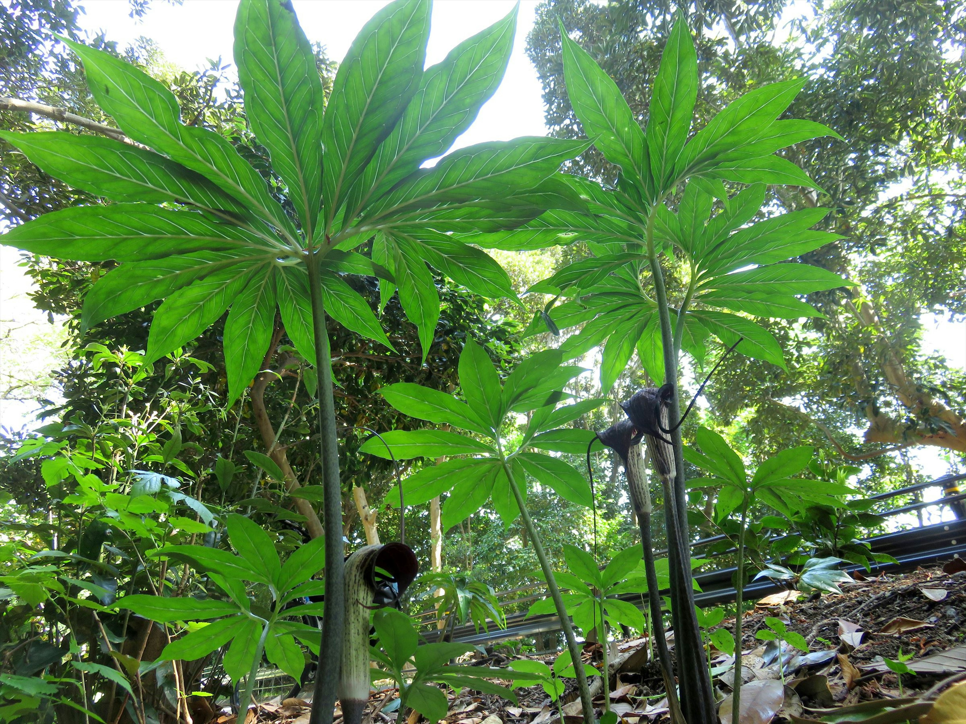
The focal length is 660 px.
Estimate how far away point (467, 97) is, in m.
0.338
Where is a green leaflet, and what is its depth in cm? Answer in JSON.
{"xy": [171, 135], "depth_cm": 32.5}
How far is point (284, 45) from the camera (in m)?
0.323
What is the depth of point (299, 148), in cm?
33.6
